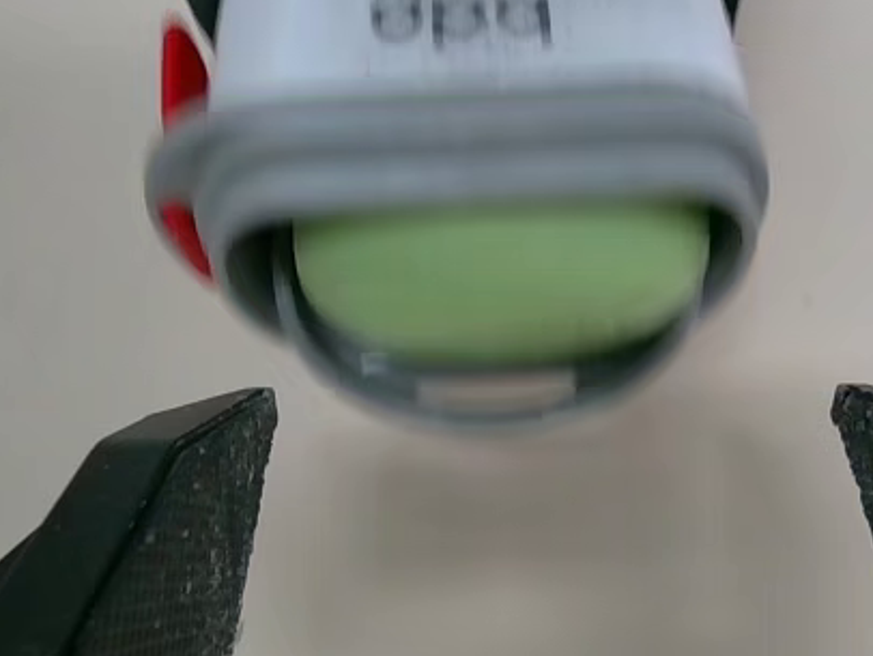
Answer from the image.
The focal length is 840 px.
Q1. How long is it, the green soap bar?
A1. My estimate is 4.2 cm.

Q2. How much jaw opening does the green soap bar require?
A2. Close to 1.7 cm.

